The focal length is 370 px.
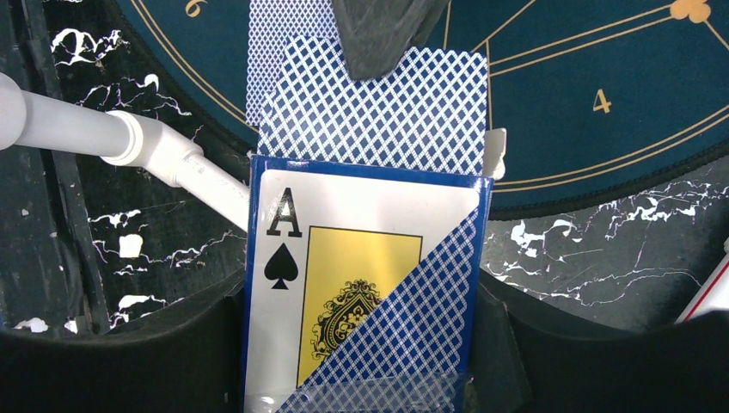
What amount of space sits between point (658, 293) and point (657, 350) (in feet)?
0.853

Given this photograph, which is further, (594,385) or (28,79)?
(28,79)

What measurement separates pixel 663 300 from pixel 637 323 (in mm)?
22

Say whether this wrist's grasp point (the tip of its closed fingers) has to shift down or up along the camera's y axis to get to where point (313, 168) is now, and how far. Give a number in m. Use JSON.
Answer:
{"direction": "up", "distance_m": 0.030}

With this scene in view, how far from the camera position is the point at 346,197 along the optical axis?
0.101 m

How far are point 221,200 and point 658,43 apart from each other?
296mm

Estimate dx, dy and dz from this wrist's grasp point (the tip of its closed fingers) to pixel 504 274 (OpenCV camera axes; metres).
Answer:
(0.097, 0.025, 0.105)

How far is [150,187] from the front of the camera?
278 mm

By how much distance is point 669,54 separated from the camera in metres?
0.231

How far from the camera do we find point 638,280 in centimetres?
24.5

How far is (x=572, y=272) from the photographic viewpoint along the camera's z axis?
0.249m

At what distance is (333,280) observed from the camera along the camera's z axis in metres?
0.102

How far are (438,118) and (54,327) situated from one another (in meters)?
0.353

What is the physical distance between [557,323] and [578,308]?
0.687ft

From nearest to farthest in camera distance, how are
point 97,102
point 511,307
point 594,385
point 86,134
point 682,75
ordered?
point 594,385 → point 511,307 → point 86,134 → point 682,75 → point 97,102

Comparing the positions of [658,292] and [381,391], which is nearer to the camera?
[381,391]

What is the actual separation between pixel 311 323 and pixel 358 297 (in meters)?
0.015

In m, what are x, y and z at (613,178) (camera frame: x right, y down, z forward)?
(0.161, -0.021, 0.239)

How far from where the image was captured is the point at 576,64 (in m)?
0.237

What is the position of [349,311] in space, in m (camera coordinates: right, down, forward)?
(-0.004, 0.027, 0.102)

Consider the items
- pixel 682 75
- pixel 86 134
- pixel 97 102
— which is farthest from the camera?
pixel 97 102

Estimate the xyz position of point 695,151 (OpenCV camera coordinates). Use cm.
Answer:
(20.9, -3.7, 23.3)

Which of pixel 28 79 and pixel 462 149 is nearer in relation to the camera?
pixel 462 149

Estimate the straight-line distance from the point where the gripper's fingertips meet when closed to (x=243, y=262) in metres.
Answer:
0.153

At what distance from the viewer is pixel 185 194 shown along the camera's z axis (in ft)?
0.903

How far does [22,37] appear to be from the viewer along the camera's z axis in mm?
283

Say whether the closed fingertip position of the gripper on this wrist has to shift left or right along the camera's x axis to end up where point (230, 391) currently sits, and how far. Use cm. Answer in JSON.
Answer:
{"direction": "left", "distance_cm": 3.1}
